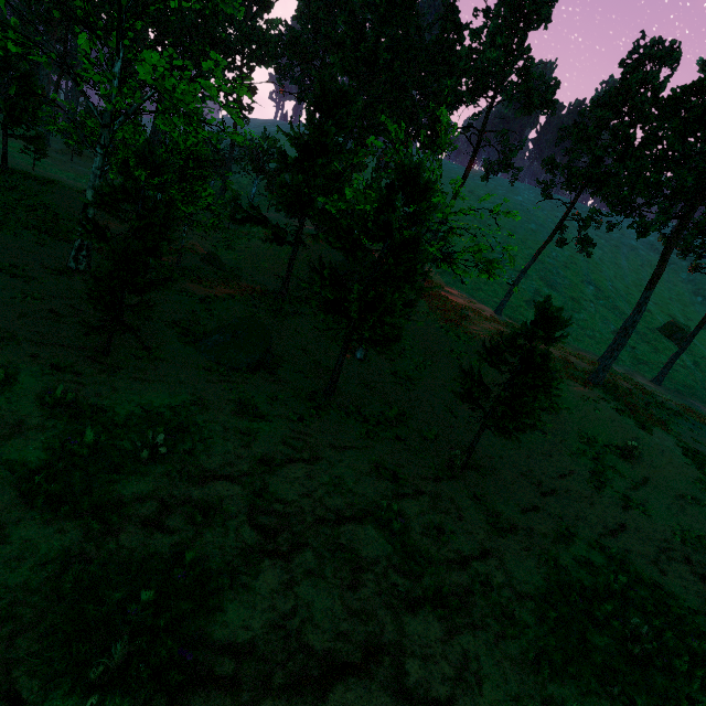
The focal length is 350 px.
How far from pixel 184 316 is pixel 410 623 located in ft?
46.5

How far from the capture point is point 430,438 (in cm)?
1318

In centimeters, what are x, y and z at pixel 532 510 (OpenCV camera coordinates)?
(582, 510, 1146)

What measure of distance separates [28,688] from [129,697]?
41.2 inches

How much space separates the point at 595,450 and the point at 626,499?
318 cm

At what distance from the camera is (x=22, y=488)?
19.0 ft

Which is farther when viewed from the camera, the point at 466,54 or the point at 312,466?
the point at 466,54

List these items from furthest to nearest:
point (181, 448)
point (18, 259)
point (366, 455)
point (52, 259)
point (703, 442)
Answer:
1. point (703, 442)
2. point (52, 259)
3. point (18, 259)
4. point (366, 455)
5. point (181, 448)

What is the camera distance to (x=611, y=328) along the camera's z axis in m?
45.6

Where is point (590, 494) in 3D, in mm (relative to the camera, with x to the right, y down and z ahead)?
(9023, 5380, 13398)

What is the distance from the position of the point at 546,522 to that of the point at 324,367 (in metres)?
10.1

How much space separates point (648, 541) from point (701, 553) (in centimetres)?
163

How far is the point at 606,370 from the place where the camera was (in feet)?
69.0

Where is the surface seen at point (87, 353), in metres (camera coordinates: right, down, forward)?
(-7.74, 0.02, 10.30)

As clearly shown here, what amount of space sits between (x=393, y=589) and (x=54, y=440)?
7175 millimetres

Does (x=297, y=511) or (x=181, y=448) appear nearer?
(x=297, y=511)

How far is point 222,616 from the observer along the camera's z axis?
521cm

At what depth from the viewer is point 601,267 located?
6481 cm

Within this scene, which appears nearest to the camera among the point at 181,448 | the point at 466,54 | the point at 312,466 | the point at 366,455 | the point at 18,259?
the point at 181,448

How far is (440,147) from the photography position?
47.9 feet

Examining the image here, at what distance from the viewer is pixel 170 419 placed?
8953 millimetres

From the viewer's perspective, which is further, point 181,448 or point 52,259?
point 52,259

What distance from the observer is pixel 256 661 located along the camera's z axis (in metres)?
4.84
